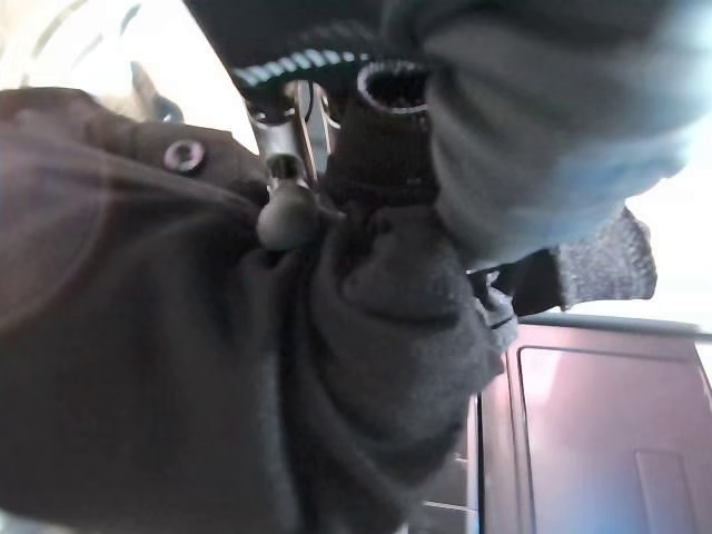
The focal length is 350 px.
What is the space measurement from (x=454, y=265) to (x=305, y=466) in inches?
2.42

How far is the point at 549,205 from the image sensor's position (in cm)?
6.5

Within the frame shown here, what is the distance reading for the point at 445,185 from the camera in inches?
2.85

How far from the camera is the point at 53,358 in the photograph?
95 mm

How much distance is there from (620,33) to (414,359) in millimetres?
64

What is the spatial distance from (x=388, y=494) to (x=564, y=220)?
7.5 centimetres

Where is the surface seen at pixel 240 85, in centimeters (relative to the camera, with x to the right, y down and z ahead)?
(-2.9, -4.8, 8.3)

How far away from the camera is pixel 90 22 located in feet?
0.894

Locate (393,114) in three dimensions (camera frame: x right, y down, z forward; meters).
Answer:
(0.008, -0.043, 0.088)

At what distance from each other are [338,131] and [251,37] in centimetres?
3.4

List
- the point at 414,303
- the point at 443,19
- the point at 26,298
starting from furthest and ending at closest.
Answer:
the point at 26,298
the point at 414,303
the point at 443,19

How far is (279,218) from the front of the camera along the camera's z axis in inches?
3.85

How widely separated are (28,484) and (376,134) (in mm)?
120

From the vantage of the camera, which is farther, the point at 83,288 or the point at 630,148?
the point at 83,288

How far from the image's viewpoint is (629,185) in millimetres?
61

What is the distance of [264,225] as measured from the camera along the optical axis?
0.324 feet

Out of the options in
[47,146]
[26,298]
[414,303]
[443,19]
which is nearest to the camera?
[443,19]

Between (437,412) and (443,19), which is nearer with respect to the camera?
(443,19)

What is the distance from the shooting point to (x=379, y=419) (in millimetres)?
83

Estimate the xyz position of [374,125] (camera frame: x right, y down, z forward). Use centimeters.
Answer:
(0.3, -4.2, 9.1)

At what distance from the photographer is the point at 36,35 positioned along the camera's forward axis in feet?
0.875
